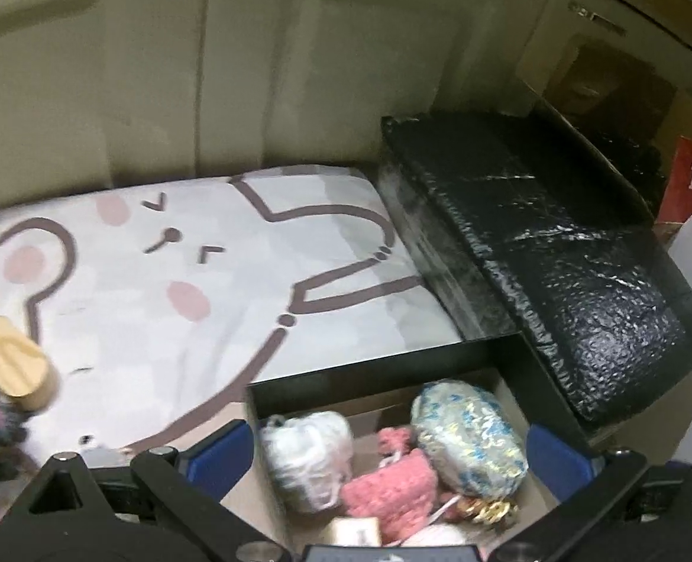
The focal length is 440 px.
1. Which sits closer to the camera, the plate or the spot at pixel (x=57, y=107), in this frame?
This image doesn't seem to have a plate in it.
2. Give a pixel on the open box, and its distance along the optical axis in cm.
(x=368, y=367), 25.9 centimetres
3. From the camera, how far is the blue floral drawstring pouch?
about 25.8 centimetres
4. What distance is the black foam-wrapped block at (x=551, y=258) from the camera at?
about 33.7 centimetres
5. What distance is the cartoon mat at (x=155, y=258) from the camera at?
about 35.9 centimetres
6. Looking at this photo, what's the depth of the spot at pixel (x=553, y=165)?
about 42.8 centimetres
